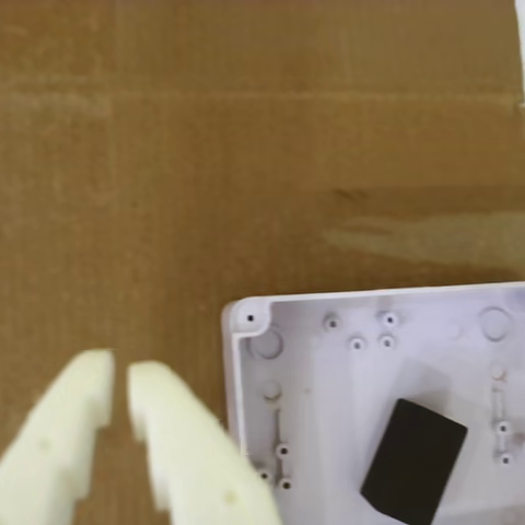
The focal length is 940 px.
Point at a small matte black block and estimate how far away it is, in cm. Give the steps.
Pixel: (421, 443)
Edges: (378, 450), (447, 478)
Size in pixels = sqrt((447 - 378)^2 + (478 - 450)^2) = 74 px
Physical size: about 2.5 cm
Depth = focal length * physical size / size in pixels = 940 * 2.5 / 74 = 31.8 cm
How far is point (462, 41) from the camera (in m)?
0.349
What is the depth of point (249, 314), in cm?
27.7
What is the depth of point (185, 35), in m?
0.329
